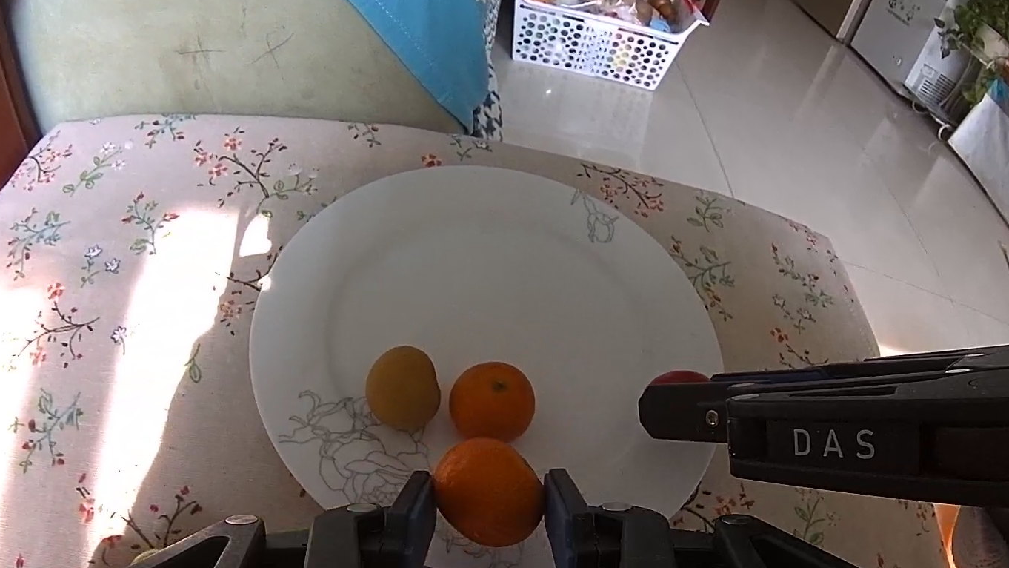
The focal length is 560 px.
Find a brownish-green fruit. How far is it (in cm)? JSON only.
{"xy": [400, 385], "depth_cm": 19.5}
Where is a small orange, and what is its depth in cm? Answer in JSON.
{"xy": [490, 402], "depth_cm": 19.5}
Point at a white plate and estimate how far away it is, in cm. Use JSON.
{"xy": [470, 265], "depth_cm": 25.9}
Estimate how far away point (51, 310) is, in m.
0.207
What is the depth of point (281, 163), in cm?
27.9
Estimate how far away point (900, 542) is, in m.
0.219
